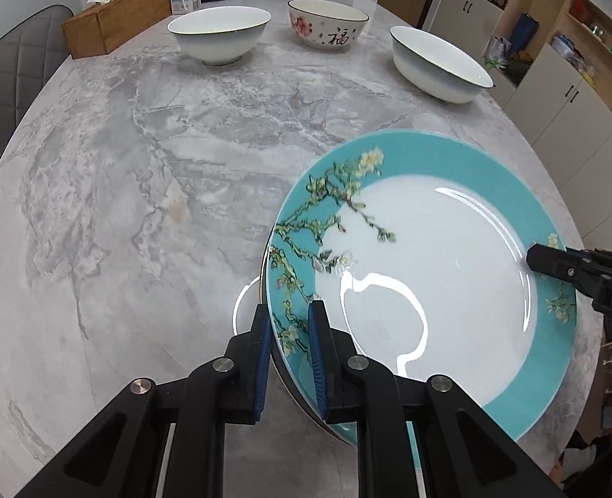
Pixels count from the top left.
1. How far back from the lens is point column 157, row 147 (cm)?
about 19.7 cm
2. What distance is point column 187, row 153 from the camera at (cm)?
about 19.7 cm
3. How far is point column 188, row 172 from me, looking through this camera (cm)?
about 19.0 cm
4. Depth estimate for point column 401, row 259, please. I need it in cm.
about 16.1 cm
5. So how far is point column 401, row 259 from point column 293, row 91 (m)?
about 0.203 m
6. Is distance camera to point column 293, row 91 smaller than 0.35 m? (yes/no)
yes
